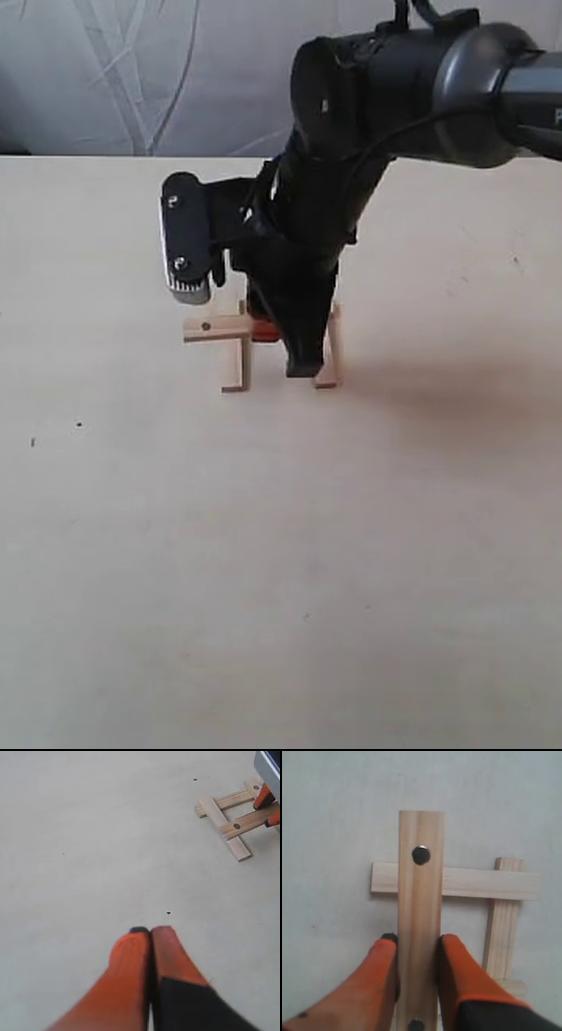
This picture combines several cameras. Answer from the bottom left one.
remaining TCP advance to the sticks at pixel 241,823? 34.0 centimetres
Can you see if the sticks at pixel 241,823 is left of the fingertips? no
